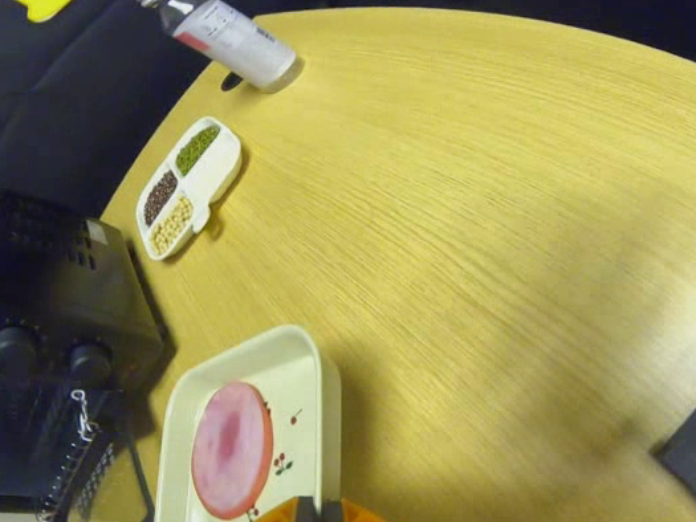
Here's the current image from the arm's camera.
> If I drew a straight line from the black boxy toaster oven at pixel x=47, y=370 to the pale wood-grain counter at pixel x=516, y=262, how long would it be (cm)?
33.9
> Nearer to camera: the pale wood-grain counter at pixel x=516, y=262, or the black boxy toaster oven at pixel x=47, y=370?
pale wood-grain counter
> The spot at x=41, y=494 closer than the spot at x=405, y=488?
no
